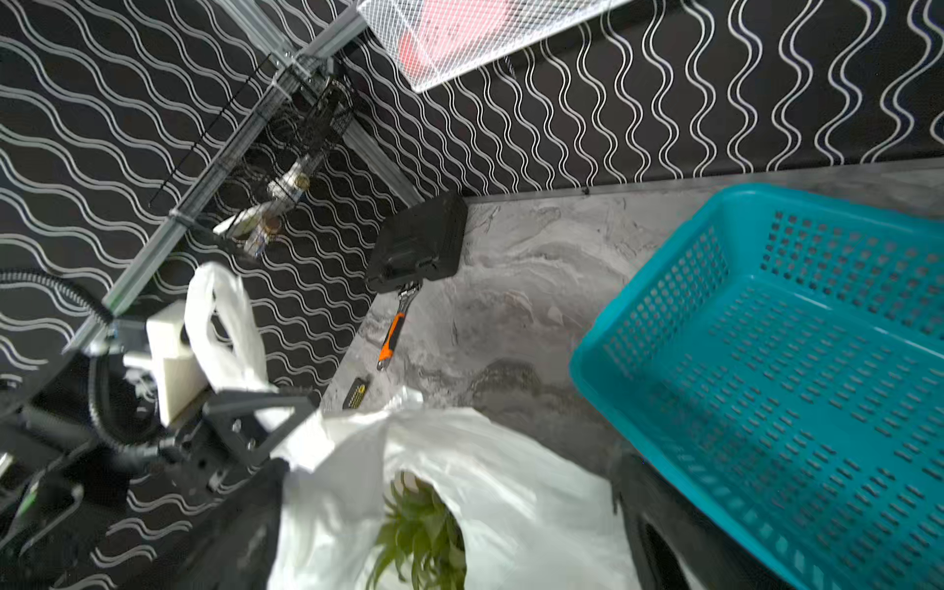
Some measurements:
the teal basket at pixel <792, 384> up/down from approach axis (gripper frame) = Down by 0.14m.
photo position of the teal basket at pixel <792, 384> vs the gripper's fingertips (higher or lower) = Higher.
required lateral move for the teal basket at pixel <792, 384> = Right.
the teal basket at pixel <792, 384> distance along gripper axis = 0.19m.
